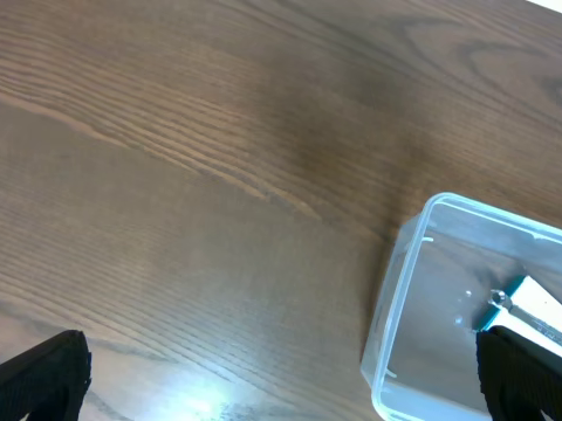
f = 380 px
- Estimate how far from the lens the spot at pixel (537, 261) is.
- ~39.0 centimetres
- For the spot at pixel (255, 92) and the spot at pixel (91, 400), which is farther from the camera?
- The spot at pixel (255, 92)
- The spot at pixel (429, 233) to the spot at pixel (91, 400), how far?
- ~37.0 centimetres
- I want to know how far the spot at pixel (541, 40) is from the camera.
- ~44.8 centimetres
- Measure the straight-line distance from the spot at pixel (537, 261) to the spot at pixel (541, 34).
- ~28.1 centimetres
